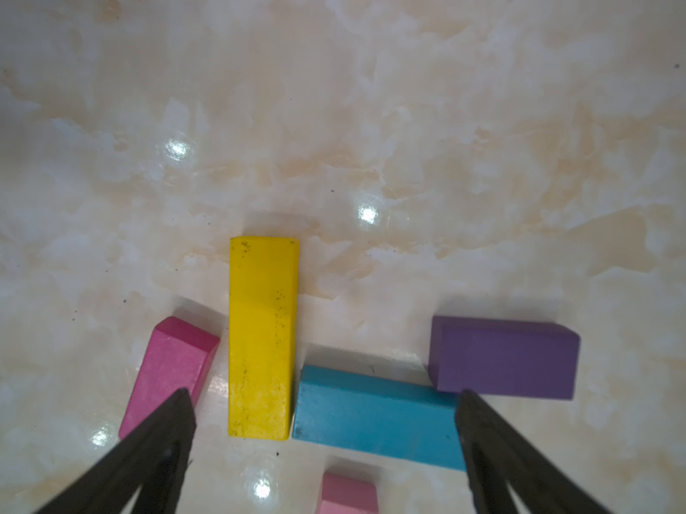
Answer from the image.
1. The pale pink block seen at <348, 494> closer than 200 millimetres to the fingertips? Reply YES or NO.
YES
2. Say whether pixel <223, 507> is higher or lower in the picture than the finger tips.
lower
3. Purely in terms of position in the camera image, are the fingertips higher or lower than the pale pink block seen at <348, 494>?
higher
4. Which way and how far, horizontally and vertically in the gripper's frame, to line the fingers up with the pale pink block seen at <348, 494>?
right 9 millimetres, down 81 millimetres
